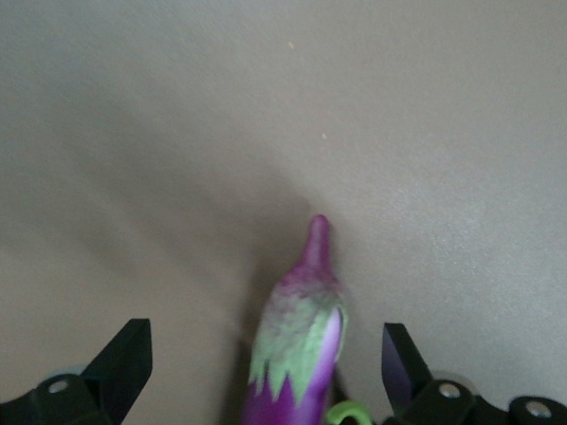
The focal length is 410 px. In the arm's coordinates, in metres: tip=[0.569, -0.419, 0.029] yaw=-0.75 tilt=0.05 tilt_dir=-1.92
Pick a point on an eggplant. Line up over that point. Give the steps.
Eggplant: pixel (295, 358)
Spot straight below the gripper: (268, 337)
Offset right in the picture ≈ 0.011 m
Offset up in the picture ≈ -0.006 m
Picture right, in the arm's axes = (cos(yaw), sin(yaw)) = (cos(-0.75), sin(-0.75)) = (0.732, -0.682)
Picture up, in the arm's axes = (-sin(yaw), cos(yaw)) = (0.682, 0.732)
Move = offset right × picture right + offset up × picture up = 0.011 × (0.732, -0.682) + (-0.006) × (0.682, 0.732) = (0.004, -0.012) m
Goal = tip + move = (0.569, -0.419) + (0.004, -0.012) = (0.573, -0.431) m
Distance to move = √(0.004² + (-0.012)²) = 0.013 m
Lined up before moving (within 0.02 m)? 0.013 < 0.02, so yes
